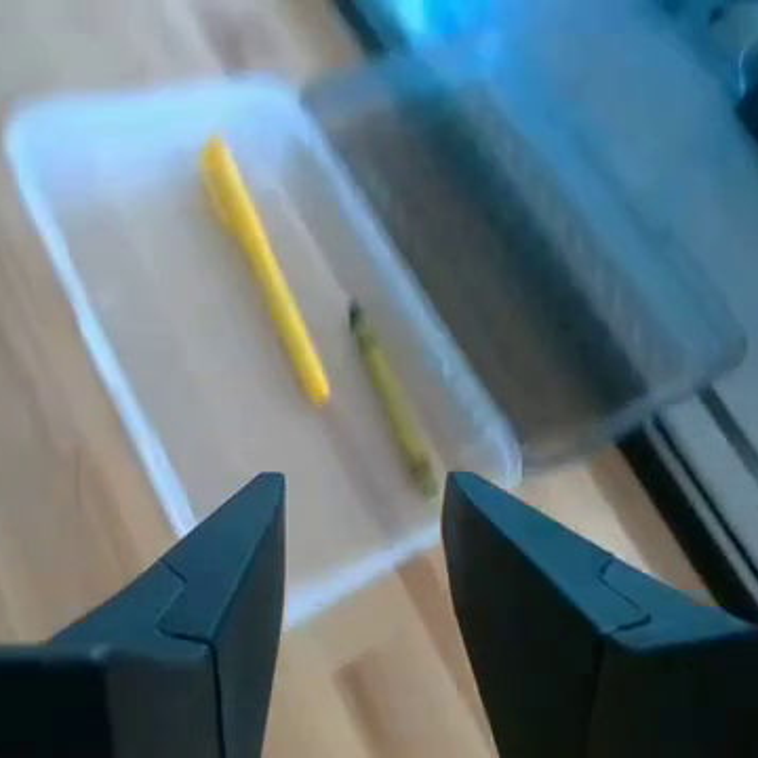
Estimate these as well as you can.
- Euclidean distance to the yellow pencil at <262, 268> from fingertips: 8.1 in
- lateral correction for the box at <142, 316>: left
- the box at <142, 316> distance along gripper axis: 6.8 in
